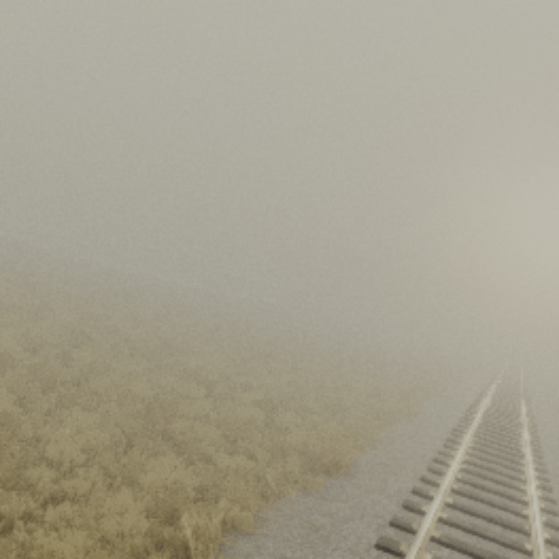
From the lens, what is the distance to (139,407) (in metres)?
14.3

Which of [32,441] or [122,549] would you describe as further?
[32,441]

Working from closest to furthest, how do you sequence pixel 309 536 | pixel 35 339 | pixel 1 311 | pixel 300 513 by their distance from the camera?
1. pixel 309 536
2. pixel 300 513
3. pixel 35 339
4. pixel 1 311

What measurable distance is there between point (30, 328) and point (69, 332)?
106 cm

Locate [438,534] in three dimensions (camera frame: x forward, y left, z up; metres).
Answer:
(10.04, -2.22, -3.42)

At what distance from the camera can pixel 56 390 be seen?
13.6 metres

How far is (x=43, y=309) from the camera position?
23.3 metres

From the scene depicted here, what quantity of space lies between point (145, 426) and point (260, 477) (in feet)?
7.14

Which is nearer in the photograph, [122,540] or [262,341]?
[122,540]

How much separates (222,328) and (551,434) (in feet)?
49.8

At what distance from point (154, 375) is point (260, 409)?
2982mm

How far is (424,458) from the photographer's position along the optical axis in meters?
15.3

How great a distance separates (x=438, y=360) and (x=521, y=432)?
33536 millimetres

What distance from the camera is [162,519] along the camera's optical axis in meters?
9.04

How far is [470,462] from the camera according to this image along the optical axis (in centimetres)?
1591

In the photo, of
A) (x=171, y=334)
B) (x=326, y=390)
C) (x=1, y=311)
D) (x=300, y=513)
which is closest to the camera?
(x=300, y=513)

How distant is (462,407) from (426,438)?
29.6 feet

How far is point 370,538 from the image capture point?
9327 mm

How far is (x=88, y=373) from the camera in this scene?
607 inches

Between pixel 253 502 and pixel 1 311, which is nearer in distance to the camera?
pixel 253 502
